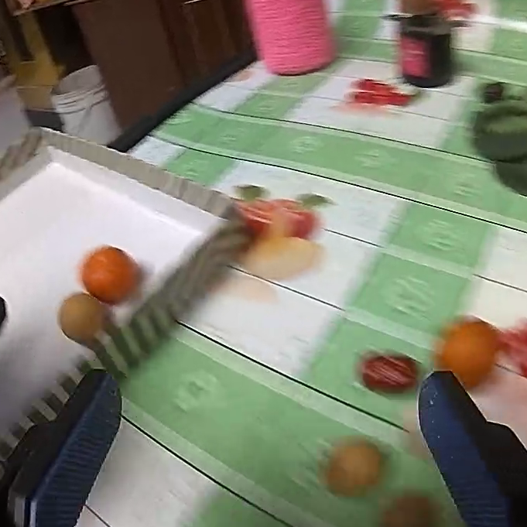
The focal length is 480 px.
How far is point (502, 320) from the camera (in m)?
0.217
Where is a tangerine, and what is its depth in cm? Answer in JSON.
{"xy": [467, 350], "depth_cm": 18.1}
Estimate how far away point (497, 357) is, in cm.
18.0
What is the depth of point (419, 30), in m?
0.370
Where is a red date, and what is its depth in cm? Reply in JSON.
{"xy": [385, 371], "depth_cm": 19.8}
